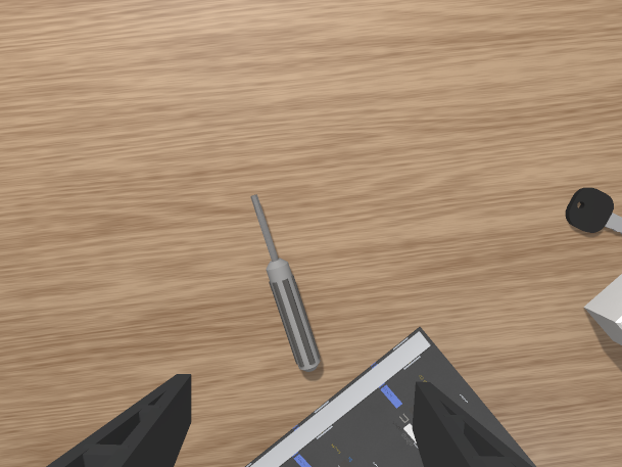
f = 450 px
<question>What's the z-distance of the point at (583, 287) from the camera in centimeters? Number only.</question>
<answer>25</answer>
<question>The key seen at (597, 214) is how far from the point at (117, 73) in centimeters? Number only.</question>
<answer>26</answer>
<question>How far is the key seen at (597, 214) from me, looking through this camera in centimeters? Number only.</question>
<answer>24</answer>
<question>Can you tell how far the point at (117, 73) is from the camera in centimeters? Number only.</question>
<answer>22</answer>
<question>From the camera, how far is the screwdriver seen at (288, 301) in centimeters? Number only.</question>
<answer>23</answer>
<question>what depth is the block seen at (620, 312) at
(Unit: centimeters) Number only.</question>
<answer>23</answer>
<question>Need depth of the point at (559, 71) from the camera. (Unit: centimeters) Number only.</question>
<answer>23</answer>
